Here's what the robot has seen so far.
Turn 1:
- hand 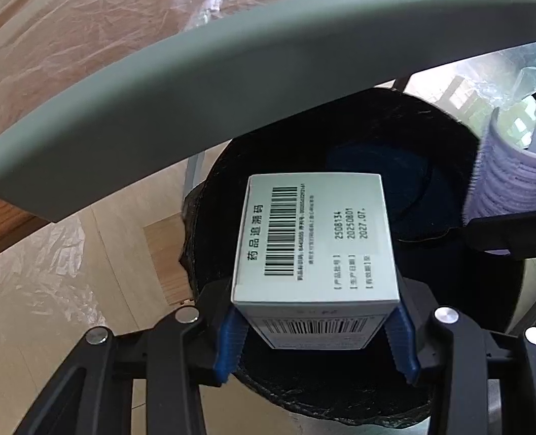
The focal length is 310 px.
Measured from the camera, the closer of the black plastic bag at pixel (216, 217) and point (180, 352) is point (180, 352).
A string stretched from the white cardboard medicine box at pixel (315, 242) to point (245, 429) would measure 80 cm.
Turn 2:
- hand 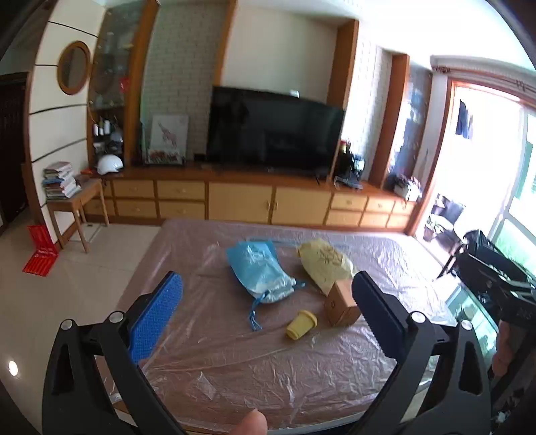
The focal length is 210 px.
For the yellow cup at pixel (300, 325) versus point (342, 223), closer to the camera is the yellow cup at pixel (300, 325).
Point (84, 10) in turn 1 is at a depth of 9 cm.
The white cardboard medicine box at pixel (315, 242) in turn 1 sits 9 cm from the camera.
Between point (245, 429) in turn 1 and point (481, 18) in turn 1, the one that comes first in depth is point (481, 18) in turn 1.
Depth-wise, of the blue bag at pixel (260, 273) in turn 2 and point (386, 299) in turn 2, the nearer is point (386, 299) in turn 2.
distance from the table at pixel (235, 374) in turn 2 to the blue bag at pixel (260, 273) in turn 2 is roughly 17 cm
